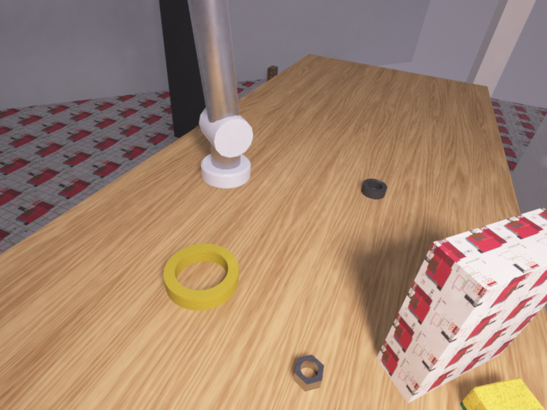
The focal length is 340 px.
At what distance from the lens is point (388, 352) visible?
0.406 m

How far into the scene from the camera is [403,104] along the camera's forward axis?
3.833 ft

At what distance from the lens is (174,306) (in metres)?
0.471

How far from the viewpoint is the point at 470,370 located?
427mm

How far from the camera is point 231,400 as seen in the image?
1.247 ft

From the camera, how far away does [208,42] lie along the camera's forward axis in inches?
21.26

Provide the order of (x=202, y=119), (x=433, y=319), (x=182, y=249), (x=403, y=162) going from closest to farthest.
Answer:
(x=433, y=319) → (x=182, y=249) → (x=202, y=119) → (x=403, y=162)

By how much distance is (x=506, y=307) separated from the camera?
0.323 m

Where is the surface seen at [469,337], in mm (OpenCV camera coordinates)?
(189, 128, 330)

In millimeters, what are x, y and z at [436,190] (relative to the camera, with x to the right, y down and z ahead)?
(358, -31, 752)

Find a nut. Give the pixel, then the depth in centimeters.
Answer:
(304, 380), 38.6 centimeters

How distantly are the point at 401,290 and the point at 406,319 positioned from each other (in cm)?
16.9

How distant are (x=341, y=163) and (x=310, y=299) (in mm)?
413

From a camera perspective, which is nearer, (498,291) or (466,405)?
(498,291)

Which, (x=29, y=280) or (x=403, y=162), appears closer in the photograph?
(x=29, y=280)

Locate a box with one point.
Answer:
(468, 303)

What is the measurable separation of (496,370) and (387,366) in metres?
0.145

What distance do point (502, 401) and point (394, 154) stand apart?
2.023ft

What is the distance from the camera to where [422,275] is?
1.077 ft
